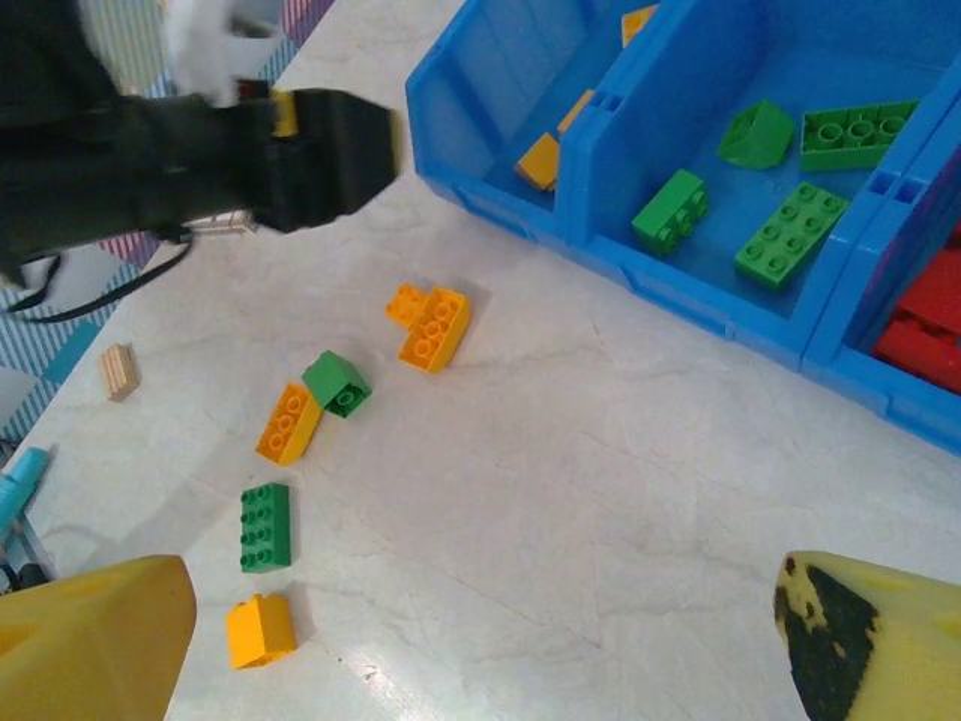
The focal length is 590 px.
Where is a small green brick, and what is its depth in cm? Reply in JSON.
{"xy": [792, 236], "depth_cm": 34.9}
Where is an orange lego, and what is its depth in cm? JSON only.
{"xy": [262, 639], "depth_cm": 40.4}
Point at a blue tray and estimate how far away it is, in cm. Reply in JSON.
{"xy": [512, 63], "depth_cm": 45.7}
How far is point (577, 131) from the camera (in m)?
0.335
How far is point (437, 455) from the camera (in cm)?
43.1
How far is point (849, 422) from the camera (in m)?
0.327
